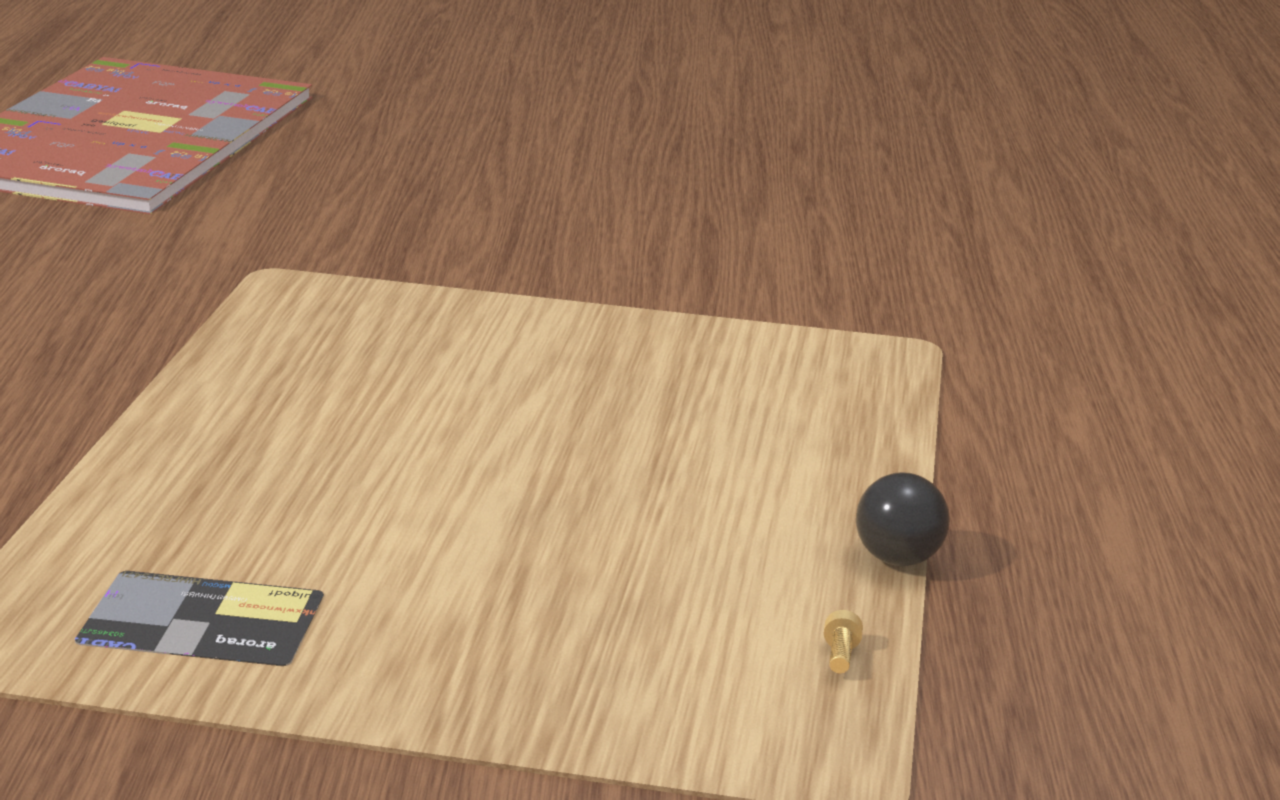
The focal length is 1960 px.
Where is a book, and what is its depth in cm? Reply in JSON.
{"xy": [135, 131], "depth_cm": 126.0}
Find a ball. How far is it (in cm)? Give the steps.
Position in the image: (902, 519)
Edge pixels: (869, 486), (935, 552)
Size in pixels = √((935 - 869)² + (552 - 486)²) = 93 px
True size ≈ 3.9 cm
Depth = focal length × true size / size in pixels = 1960 × 3.9 / 93 = 82.2 cm
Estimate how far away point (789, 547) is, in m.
0.849
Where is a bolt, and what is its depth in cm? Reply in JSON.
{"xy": [842, 637], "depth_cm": 76.8}
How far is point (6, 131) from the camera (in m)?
1.249
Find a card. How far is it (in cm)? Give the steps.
Position in the image: (201, 618)
Edge pixels: (96, 607), (307, 628)
Size in pixels = √((307 - 96)² + (628 - 607)²) = 212 px
True size ≈ 8.6 cm
Depth = focal length × true size / size in pixels = 1960 × 8.6 / 212 = 79.5 cm
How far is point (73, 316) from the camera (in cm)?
103.1
